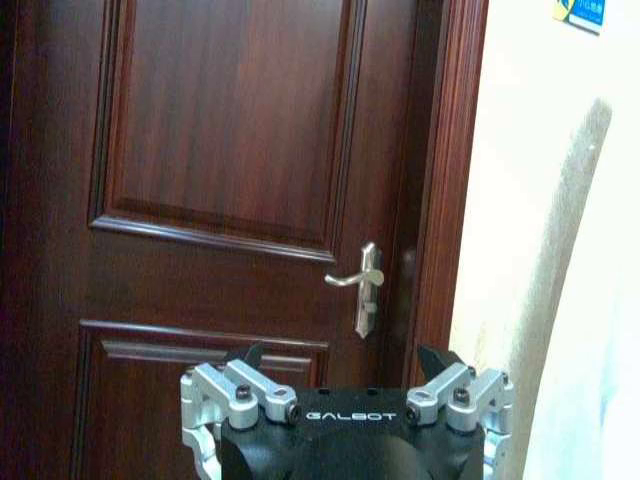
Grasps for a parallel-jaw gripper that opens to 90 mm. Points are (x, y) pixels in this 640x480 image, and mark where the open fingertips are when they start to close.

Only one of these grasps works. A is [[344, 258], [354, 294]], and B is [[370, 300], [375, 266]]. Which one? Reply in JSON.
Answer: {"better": "A", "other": "off_balance"}

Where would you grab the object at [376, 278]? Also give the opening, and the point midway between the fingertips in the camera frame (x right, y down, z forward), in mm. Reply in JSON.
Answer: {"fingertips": [[350, 263], [350, 288]], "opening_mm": 36, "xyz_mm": [46, 49, 634]}

